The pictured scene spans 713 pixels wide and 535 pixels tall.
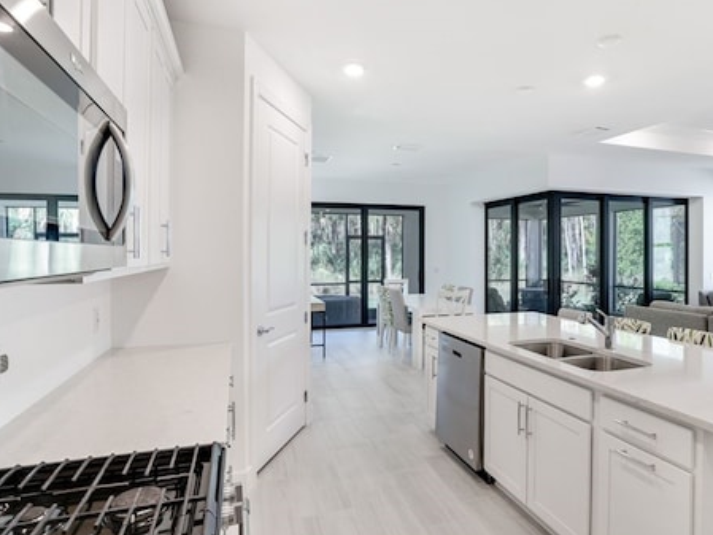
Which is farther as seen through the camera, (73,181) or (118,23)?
(118,23)

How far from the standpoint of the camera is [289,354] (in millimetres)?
3432

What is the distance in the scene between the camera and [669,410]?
1461mm

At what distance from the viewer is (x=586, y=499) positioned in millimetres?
1890

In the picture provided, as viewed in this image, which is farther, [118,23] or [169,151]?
[169,151]

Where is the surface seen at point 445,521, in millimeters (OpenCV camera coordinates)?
(483, 1349, 2423)

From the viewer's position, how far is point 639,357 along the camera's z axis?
2.16 metres

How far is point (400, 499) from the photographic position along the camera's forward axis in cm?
267

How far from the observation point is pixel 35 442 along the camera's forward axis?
4.40 feet

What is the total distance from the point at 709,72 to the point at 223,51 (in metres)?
3.41

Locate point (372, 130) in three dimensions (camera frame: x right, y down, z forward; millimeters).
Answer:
(194, -1492, 4943)

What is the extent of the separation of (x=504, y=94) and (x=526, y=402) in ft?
8.47

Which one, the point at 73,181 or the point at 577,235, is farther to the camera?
the point at 577,235

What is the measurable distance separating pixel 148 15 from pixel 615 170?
5994mm

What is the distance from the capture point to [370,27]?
266 centimetres

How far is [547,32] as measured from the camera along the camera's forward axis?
261 centimetres

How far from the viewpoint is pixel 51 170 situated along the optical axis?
2.76 feet

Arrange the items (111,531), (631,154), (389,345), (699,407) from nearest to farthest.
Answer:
(111,531)
(699,407)
(631,154)
(389,345)

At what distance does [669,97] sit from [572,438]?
3.28 meters

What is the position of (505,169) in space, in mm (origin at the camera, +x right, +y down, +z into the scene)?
(2265, -1484, 6634)

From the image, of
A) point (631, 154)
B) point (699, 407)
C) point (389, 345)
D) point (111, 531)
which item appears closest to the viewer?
point (111, 531)

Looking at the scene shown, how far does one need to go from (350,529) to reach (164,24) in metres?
2.61

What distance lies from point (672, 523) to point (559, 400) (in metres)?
0.63
